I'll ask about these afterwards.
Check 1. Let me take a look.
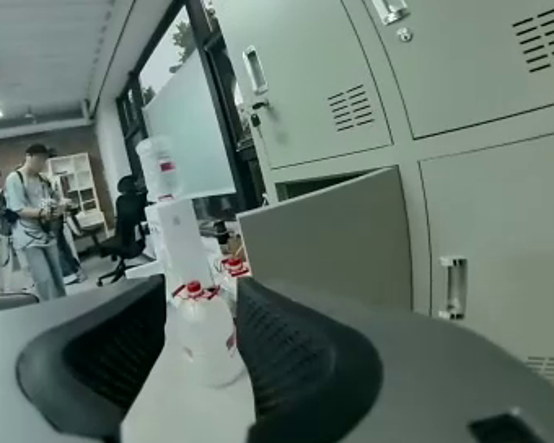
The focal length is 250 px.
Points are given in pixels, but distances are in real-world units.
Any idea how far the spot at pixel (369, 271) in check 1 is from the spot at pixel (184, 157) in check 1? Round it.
About 2.3 m.
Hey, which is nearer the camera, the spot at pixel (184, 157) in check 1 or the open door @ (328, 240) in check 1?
The open door @ (328, 240) in check 1 is in front.
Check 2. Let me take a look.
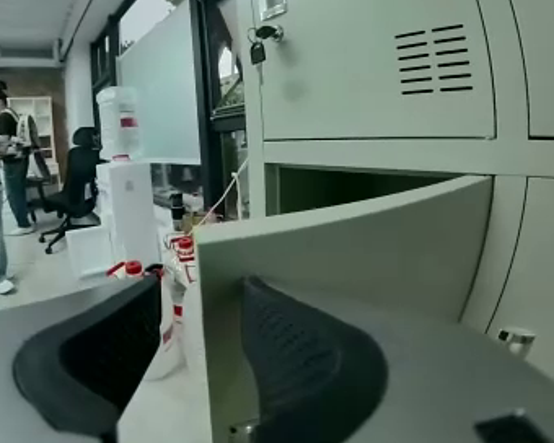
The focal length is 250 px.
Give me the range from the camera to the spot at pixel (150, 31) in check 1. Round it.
1.9 m from the camera.
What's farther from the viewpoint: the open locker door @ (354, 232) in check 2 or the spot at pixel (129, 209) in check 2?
It's the spot at pixel (129, 209) in check 2.
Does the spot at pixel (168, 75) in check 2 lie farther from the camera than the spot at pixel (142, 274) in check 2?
Yes
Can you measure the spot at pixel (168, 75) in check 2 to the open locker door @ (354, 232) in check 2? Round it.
About 2.1 m apart.
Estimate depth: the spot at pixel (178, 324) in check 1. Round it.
Depth: 1.1 m.
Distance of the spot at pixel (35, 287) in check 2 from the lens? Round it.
The camera is 1.3 m from the spot at pixel (35, 287) in check 2.
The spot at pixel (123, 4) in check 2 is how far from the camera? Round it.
Around 1.7 m.
